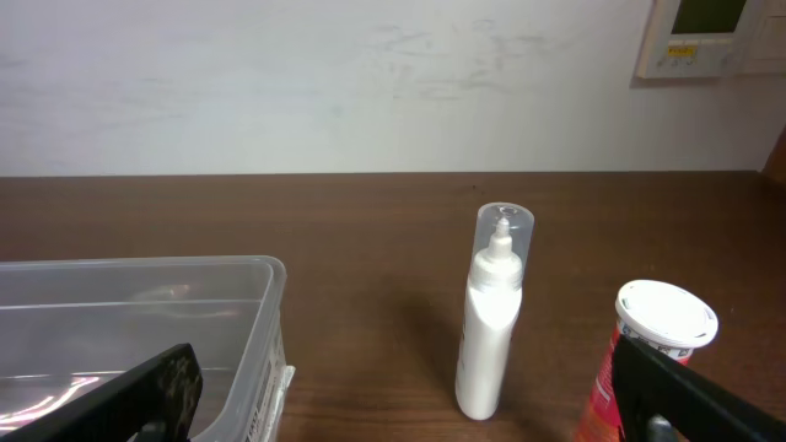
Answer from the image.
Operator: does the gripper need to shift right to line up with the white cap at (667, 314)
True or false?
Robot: True.
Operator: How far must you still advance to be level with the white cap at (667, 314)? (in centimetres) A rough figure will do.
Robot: 5 cm.
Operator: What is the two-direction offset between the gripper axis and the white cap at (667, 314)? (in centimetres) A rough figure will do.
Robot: 11 cm right, 3 cm down.
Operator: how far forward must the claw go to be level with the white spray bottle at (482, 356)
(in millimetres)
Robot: 104 mm.
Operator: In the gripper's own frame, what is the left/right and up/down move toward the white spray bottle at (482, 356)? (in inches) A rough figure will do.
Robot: 2 in right, 4 in down.
